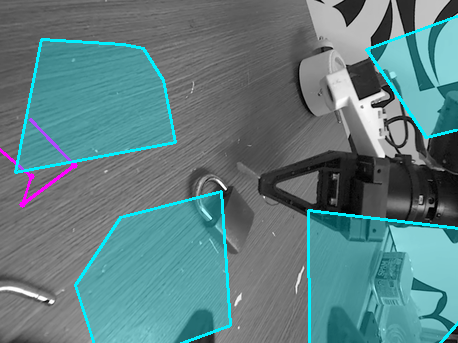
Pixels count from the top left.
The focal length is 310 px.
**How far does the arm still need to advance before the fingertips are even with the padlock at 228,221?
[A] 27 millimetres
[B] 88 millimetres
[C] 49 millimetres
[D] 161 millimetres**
[D]

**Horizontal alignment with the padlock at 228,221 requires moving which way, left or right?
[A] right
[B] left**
[B]

